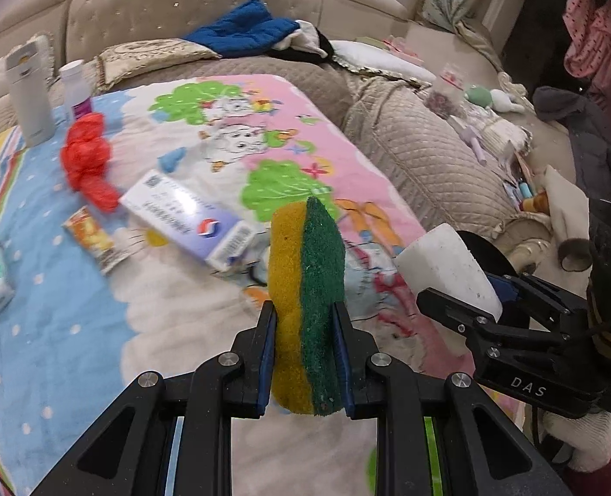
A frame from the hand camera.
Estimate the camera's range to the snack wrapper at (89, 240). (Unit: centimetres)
About 16.5 centimetres
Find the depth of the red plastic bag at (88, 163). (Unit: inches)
About 7.1 inches
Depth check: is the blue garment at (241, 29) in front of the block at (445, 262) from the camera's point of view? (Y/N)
N
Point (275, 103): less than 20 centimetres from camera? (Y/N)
N
